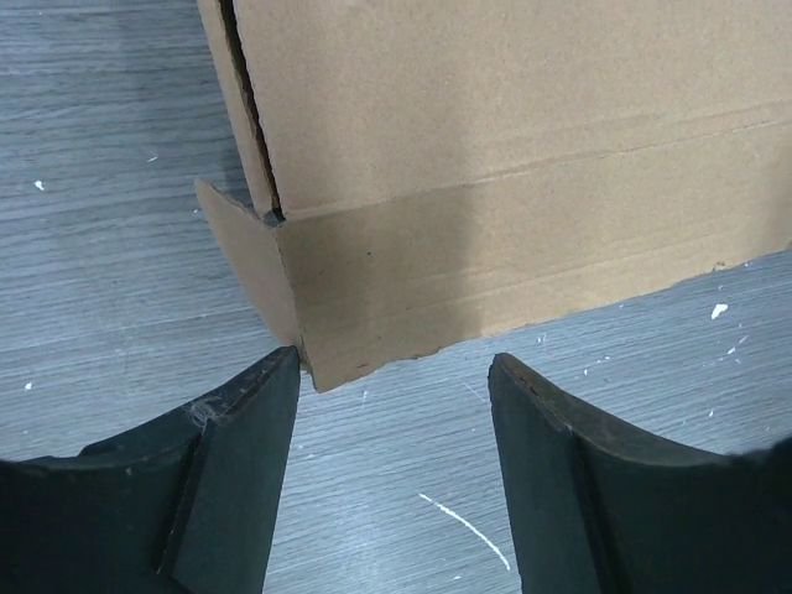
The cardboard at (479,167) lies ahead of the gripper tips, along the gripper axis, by 0.026 metres.
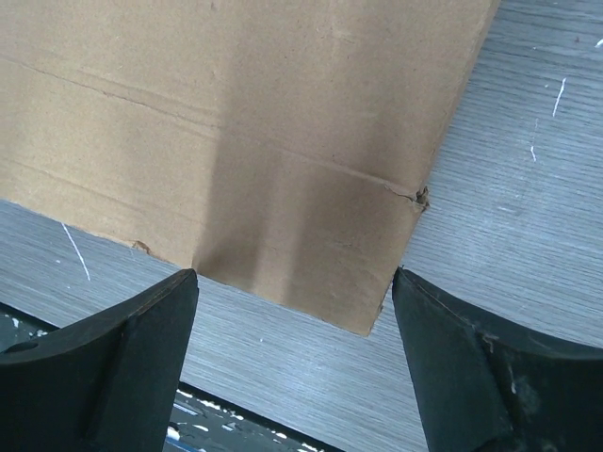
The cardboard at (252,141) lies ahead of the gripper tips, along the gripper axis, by 0.024 metres.
